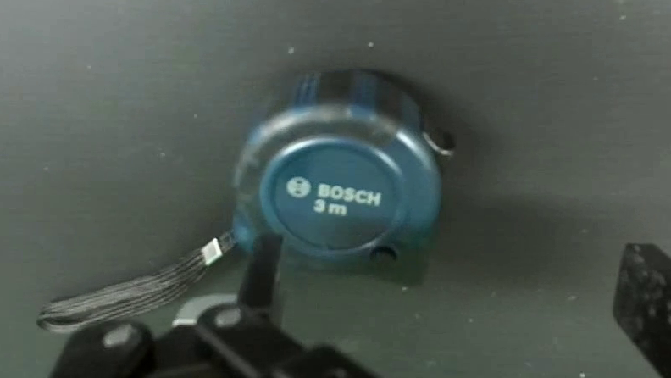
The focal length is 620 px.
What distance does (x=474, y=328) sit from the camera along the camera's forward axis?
239 mm

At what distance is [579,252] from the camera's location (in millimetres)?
219

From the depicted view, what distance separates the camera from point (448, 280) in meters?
0.229

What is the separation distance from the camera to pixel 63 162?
0.216 metres

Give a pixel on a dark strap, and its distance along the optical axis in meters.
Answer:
[127, 298], 0.240 meters

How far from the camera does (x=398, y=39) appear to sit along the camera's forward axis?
0.611 feet

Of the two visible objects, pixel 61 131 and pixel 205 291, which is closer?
pixel 61 131

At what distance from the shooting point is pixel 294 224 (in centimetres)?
18.3

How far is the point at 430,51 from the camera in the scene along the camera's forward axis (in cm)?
18.7

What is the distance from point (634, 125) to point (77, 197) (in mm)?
189

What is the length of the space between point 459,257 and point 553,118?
6.0 cm

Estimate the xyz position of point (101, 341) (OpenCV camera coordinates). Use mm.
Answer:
(-39, 25, 104)

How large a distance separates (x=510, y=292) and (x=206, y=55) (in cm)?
13.7

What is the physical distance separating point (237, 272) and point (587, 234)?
126 millimetres

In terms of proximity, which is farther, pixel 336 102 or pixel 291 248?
pixel 291 248

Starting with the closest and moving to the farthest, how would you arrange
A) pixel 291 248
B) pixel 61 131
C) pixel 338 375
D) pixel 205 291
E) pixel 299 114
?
1. pixel 338 375
2. pixel 299 114
3. pixel 291 248
4. pixel 61 131
5. pixel 205 291

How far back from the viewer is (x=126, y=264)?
236 millimetres

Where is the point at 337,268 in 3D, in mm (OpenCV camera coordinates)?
(1, 24, 191)
